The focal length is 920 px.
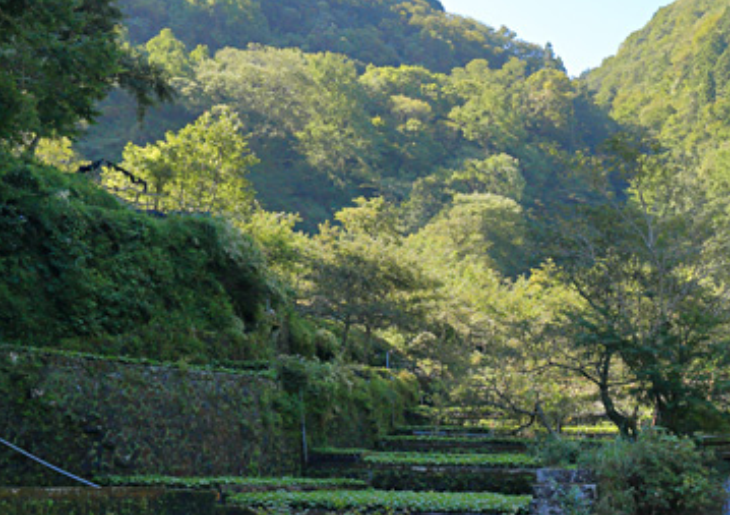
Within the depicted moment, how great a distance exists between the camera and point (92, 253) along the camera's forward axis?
1758 centimetres

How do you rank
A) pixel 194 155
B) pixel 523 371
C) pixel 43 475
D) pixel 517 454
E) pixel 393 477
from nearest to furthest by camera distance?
1. pixel 43 475
2. pixel 393 477
3. pixel 517 454
4. pixel 523 371
5. pixel 194 155

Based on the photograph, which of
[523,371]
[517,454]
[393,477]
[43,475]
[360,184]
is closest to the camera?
[43,475]

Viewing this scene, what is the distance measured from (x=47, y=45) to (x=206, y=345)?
10413mm

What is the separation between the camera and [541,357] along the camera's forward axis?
72.6ft

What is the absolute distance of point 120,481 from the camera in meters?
12.9

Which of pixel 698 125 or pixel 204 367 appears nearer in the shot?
pixel 204 367

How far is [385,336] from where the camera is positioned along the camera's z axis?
30158 millimetres

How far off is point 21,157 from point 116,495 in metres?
7.87

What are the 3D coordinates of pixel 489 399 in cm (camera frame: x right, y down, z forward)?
(308, 354, 2261)

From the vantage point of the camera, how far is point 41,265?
16426 millimetres

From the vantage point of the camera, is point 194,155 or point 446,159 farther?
point 446,159

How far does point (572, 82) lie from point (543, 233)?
59.7m

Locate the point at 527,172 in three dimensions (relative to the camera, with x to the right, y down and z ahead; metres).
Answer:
(11.71, -6.09, 66.28)

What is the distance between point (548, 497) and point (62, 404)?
6645mm

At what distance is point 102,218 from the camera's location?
1834 cm

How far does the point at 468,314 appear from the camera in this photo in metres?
28.8

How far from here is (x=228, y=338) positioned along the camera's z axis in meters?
20.1

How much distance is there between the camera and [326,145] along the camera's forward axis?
56780mm

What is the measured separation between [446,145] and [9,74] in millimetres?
59544

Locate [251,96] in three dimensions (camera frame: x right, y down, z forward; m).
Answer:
(-6.67, -9.41, 55.45)

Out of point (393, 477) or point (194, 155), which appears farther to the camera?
point (194, 155)

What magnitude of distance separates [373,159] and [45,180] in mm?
43275
